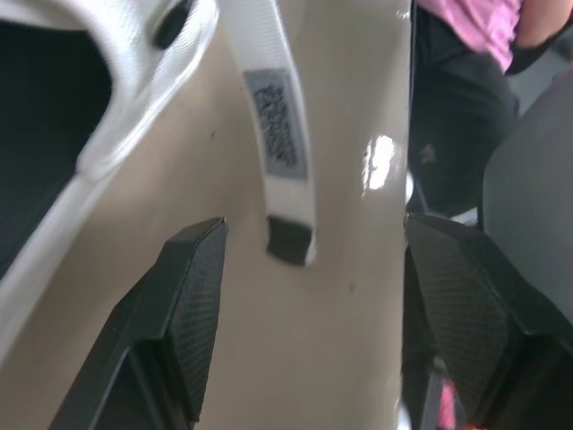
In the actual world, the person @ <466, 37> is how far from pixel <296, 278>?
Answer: About 856 millimetres
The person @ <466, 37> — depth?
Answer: About 782 millimetres
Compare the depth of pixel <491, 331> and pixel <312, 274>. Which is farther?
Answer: Pixel <312, 274>
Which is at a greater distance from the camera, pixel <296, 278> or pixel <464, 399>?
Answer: Pixel <296, 278>
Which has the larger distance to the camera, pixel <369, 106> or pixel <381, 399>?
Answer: Pixel <369, 106>
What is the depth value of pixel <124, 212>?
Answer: About 125 millimetres
